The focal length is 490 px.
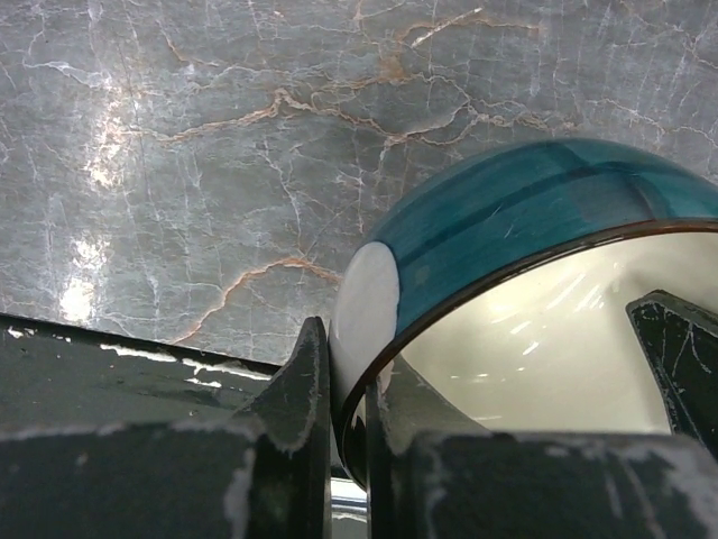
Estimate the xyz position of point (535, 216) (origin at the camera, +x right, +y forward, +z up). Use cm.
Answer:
(3.2, 8.7, 1.0)

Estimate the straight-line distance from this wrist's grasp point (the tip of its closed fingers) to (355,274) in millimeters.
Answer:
40

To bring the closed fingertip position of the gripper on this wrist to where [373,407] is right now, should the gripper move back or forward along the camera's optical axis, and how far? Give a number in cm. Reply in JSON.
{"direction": "back", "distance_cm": 6.6}

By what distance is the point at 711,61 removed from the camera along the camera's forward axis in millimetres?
229

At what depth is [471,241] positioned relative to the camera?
88 millimetres

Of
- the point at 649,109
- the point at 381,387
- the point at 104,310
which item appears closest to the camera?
the point at 381,387

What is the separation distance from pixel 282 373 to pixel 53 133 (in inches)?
5.51

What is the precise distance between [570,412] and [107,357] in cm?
17.8

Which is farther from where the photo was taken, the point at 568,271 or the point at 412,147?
the point at 412,147

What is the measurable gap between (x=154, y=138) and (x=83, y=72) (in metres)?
0.032

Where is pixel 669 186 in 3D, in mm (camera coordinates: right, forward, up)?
(60, 93, 16)

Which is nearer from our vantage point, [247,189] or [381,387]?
[381,387]

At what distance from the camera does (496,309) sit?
0.149 meters

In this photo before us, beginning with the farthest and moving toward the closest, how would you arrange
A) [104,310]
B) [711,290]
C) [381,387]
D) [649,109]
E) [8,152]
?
[649,109], [104,310], [8,152], [711,290], [381,387]

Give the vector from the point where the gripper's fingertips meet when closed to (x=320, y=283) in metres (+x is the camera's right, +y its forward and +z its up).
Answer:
(-0.015, 0.064, 0.013)

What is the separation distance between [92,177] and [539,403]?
0.178 m

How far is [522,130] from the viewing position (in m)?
0.216

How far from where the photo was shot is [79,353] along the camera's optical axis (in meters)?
0.196

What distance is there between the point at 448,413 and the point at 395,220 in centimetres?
4.6

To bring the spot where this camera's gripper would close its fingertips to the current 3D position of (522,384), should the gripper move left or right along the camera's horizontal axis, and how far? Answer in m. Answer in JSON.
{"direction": "right", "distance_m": 0.054}

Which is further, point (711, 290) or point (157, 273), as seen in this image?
point (157, 273)

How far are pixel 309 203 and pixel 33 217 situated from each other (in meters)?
0.104

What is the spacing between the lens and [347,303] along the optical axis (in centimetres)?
11.1

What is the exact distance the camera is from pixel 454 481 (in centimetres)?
3.1

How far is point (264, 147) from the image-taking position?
19.3 centimetres

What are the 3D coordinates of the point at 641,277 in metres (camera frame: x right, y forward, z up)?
(0.084, 0.143, -0.002)

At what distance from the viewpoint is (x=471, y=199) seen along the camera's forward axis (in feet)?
0.315
